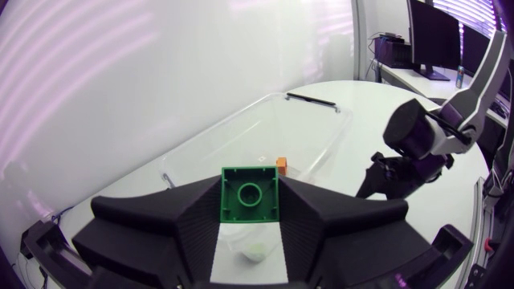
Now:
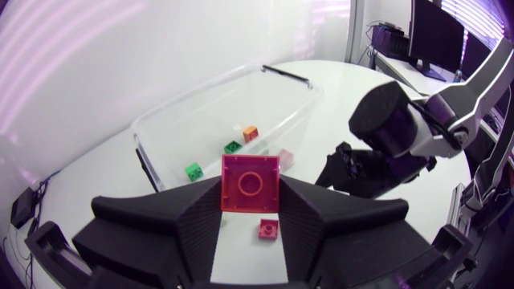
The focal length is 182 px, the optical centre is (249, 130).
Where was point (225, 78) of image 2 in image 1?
[251, 109]
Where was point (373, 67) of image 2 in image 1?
[379, 79]
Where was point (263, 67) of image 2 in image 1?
[288, 95]
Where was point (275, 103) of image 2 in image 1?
[303, 131]
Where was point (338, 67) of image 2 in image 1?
[349, 86]
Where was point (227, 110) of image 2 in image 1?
[255, 142]
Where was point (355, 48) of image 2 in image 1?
[362, 64]
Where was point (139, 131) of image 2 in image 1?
[167, 169]
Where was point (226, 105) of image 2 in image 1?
[253, 137]
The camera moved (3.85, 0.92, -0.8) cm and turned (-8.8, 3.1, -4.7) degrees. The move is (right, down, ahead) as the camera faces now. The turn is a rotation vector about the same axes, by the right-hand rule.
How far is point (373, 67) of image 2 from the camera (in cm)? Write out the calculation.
In image 1: (379, 79)
Lens distortion: too large to triangulate
Estimated depth ≈ 116.2 cm
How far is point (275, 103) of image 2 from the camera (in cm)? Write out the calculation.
In image 1: (303, 131)
Lens distortion: small
With the camera's turn undone = (303, 131) rotated by (8.8, -3.1, 4.7) degrees = (294, 107)
Parallax in x = 294 − 275 = 19 px
Pixels from centre = 294 − 249 = 45 px
Depth = (focal length × move right − pixels from centre × move ahead) ÷ parallax = (182 × 3.85 − 45 × (-0.8)) ÷ 19 = (700.7 − (-36)) ÷ 19 = 736.7 ÷ 19 = 38.8 cm
